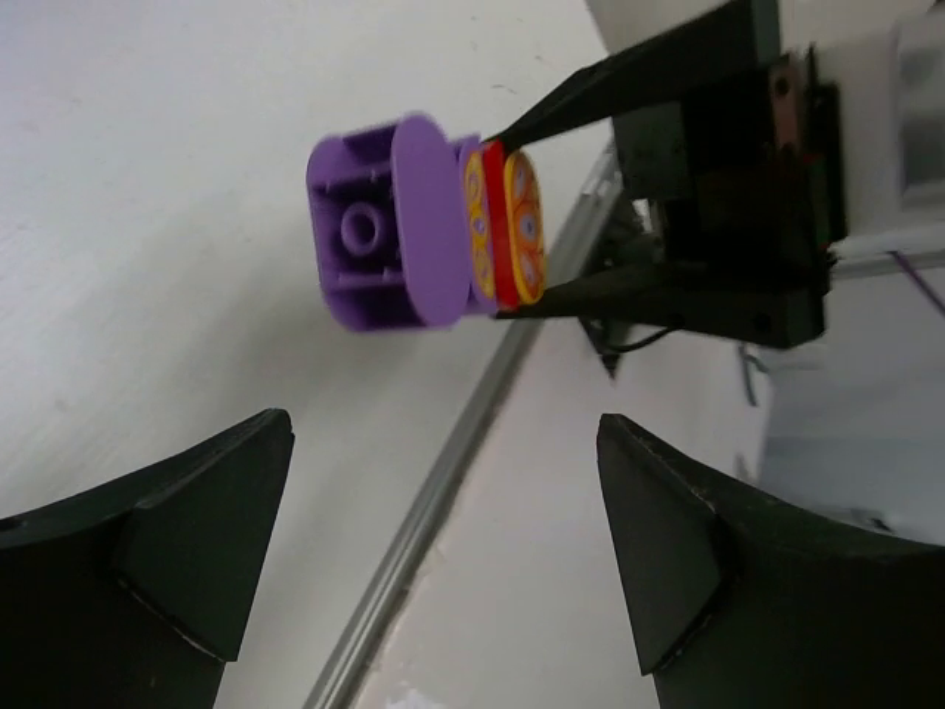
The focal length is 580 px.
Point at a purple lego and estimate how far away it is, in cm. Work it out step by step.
Location: (386, 185)
Edges: (388, 124), (409, 326)
Apparent span = √((409 − 388)² + (326 − 124)²) = 203 px
Real span ≈ 6.0 cm
Depth = focal length × real span ÷ apparent span = 580 × 6.0 ÷ 203 = 17.1 cm
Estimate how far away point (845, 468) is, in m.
2.00
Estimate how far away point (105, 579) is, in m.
0.07
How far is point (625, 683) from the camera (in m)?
0.60
